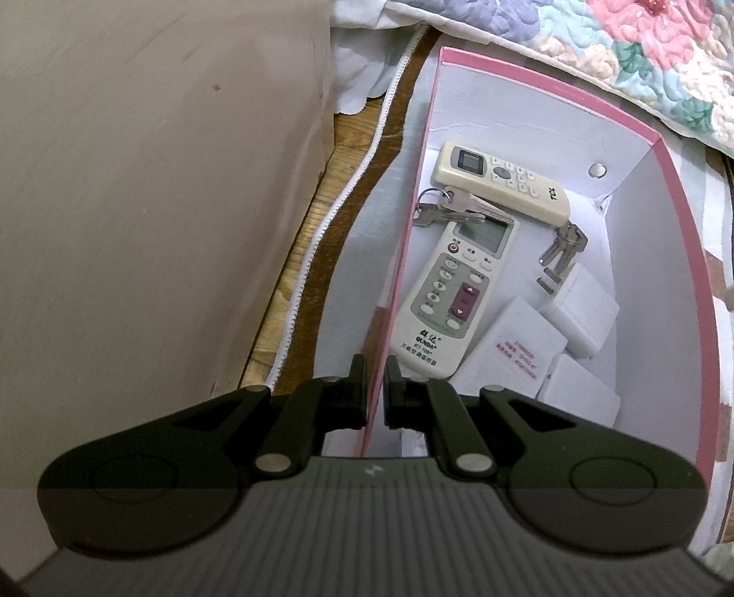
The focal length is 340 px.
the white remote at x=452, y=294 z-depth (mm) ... 245
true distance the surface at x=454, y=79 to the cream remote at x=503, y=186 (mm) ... 102
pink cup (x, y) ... Pink cup not found
